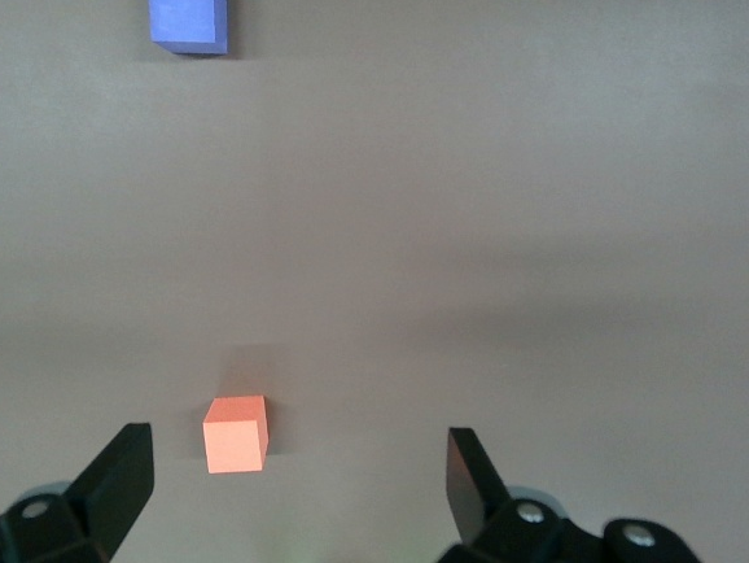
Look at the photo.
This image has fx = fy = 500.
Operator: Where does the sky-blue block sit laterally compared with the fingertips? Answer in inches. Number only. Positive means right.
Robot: -5
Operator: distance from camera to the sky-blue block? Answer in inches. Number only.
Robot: 18
